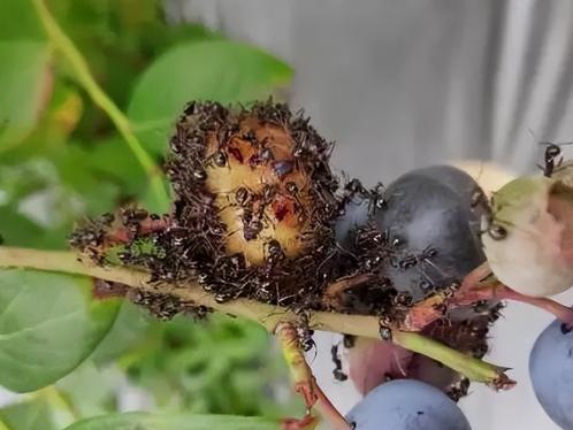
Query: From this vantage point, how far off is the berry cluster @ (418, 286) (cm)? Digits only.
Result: 13.2
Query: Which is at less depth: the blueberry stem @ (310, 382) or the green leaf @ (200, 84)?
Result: blueberry stem
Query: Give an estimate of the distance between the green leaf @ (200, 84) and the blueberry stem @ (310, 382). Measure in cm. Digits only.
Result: 5.3
